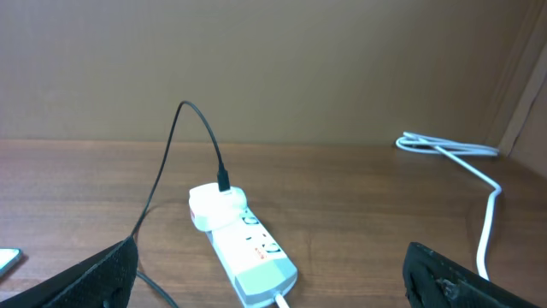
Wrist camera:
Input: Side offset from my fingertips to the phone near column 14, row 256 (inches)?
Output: left 11.6
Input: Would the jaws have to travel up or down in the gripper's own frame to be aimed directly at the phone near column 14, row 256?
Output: down
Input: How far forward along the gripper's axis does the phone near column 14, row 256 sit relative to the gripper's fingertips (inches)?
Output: 6.4
